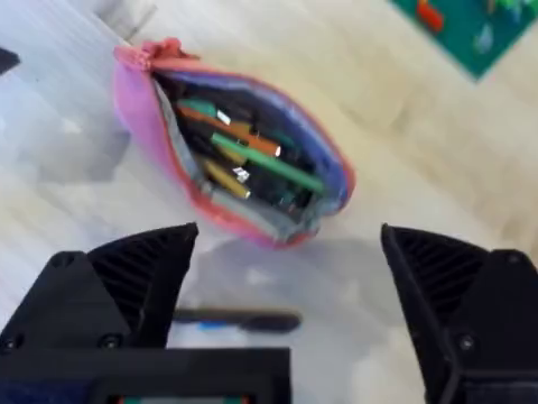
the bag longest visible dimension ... 196 mm
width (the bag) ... 97 mm
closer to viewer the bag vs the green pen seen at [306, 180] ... the bag
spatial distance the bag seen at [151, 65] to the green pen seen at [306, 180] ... 152 mm
